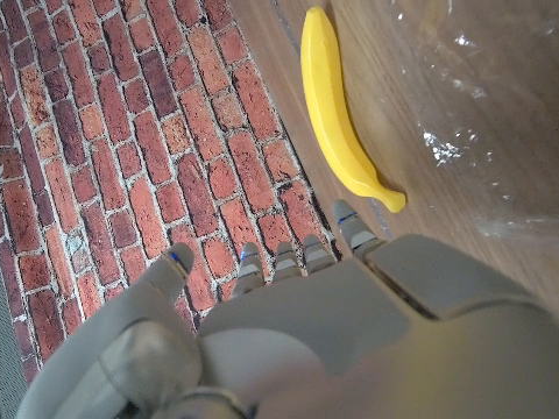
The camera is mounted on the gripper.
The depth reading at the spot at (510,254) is 16 cm.
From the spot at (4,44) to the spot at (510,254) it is 116 cm.
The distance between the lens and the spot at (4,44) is 67 cm.
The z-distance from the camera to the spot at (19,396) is 94 cm.
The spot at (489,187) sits 16 cm from the camera.
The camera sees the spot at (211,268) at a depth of 57 cm.
